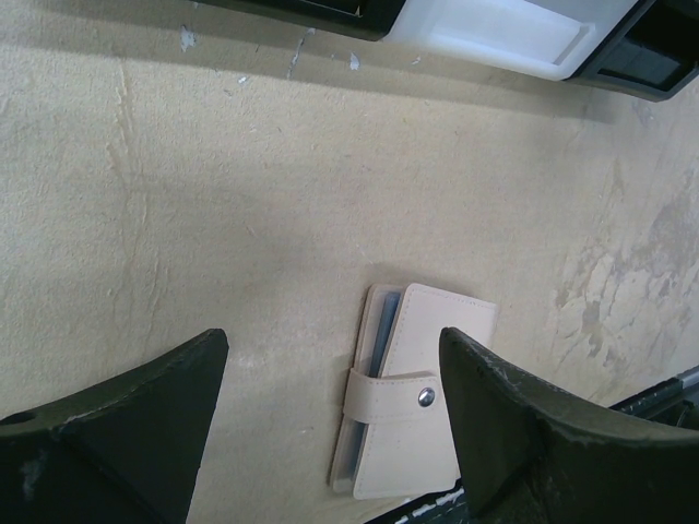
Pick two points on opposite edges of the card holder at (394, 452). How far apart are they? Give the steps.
Actual size ≈ 10.4 cm
Opposite edges: (387, 496), (436, 288)
Apparent size = √((436 - 387)² + (496 - 288)²) = 214 px
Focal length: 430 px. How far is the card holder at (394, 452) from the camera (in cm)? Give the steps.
Depth = focal length × actual size / apparent size = 430 × 10.4 / 214 = 20.9 cm
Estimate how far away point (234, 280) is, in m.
0.17
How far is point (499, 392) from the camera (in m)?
0.09
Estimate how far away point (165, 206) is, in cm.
15.3
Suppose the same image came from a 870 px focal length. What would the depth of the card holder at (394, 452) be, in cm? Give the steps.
Depth = focal length × actual size / apparent size = 870 × 10.4 / 214 = 42.3 cm
